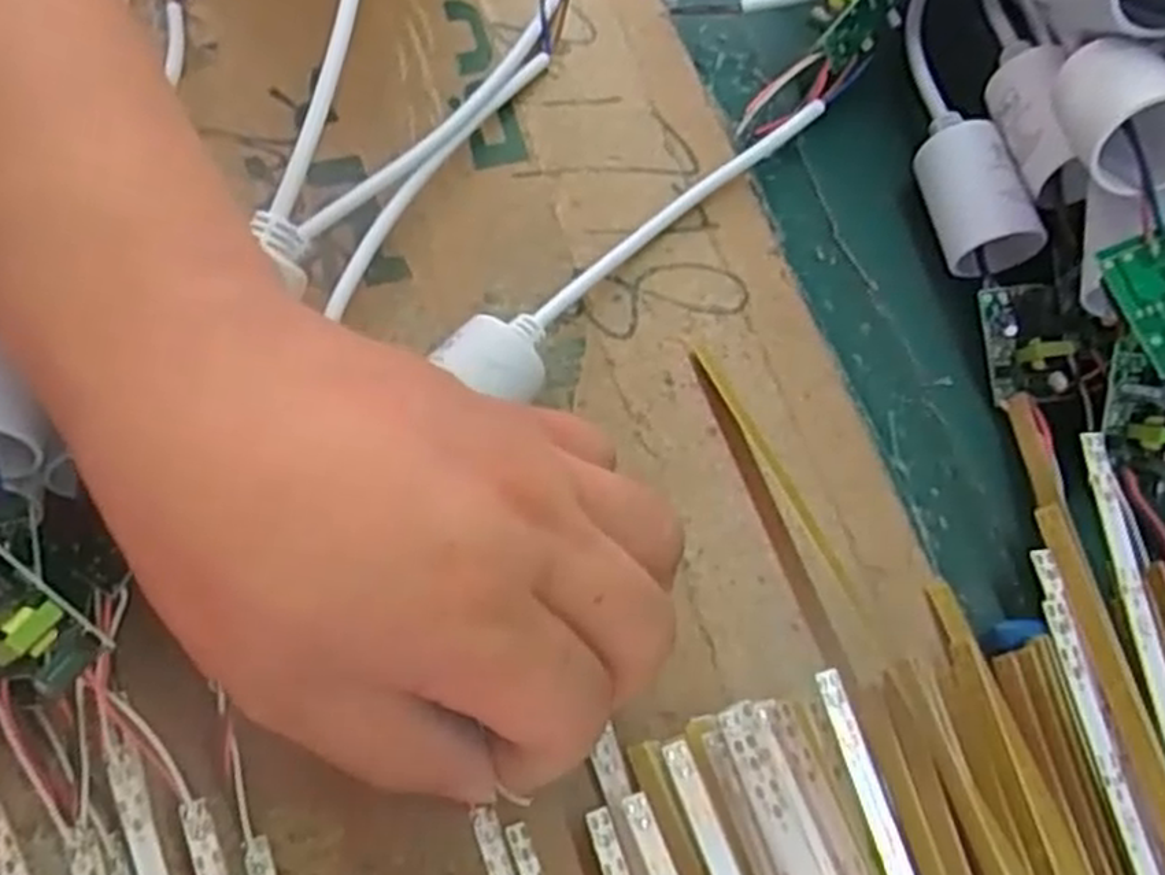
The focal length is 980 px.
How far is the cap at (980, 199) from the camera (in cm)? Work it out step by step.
Edges: (946, 125), (1007, 270)
Real size ≈ 5.0 cm
Size in the image = √((1007 − 946)² + (270 − 125)²) = 157 px
Distance = focal length × real size ÷ size in the image = 980 × 5.0 ÷ 157 = 31.2 cm
